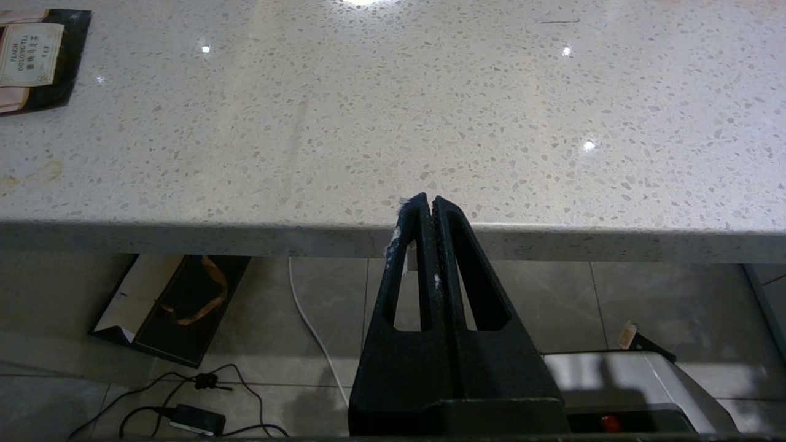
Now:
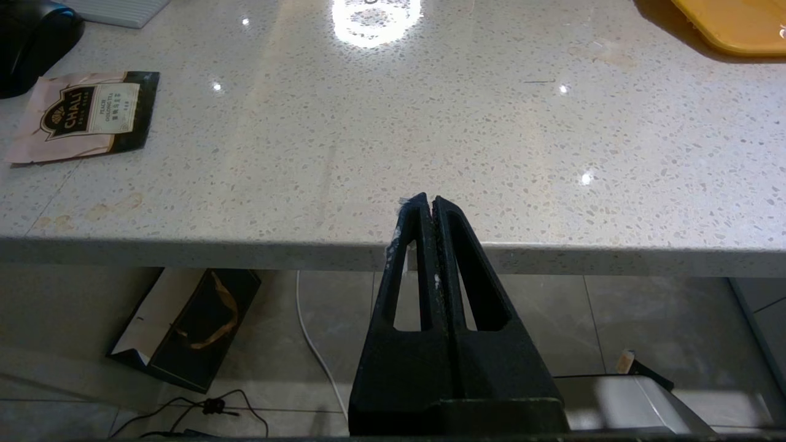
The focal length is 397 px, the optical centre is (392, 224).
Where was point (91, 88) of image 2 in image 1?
[2, 29]
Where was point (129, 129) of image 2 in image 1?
[48, 81]
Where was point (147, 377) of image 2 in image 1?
[136, 352]
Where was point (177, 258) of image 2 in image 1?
[110, 243]
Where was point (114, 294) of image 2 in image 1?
[93, 269]
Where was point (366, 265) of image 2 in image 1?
[347, 250]
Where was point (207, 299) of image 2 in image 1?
[193, 273]
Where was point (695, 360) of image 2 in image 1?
[698, 333]
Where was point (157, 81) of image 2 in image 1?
[88, 21]
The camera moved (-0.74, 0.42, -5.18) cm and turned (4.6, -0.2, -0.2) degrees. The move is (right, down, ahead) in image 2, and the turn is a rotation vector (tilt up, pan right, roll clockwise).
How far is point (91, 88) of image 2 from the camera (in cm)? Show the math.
In image 1: (2, 29)
Lens distortion: small
With the camera's turn undone = (2, 29) rotated by (-4.6, 0.2, 0.2) degrees = (19, 66)
Disparity in x = 19 - 91 = -72 px
Pixels from centre = 19 - 392 = -373 px
Depth = (focal length * move right - pixels from centre * move ahead) / disparity = (397 * (-0.74) - (-373) * (-5.18)) / (-72) = (-293.78 - 1932.14) / (-72) = -2225.92 / (-72) = 30.9 cm
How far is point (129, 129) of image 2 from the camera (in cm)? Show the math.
In image 1: (48, 81)
Lens distortion: small
With the camera's turn undone = (48, 81) rotated by (-4.6, 0.2, 0.2) degrees = (59, 115)
Disparity in x = 59 - 129 = -70 px
Pixels from centre = 59 - 392 = -333 px
Depth = (focal length * move right - pixels from centre * move ahead) / disparity = (397 * (-0.74) - (-333) * (-5.18)) / (-70) = (-293.78 - 1724.94) / (-70) = -2018.72 / (-70) = 28.8 cm
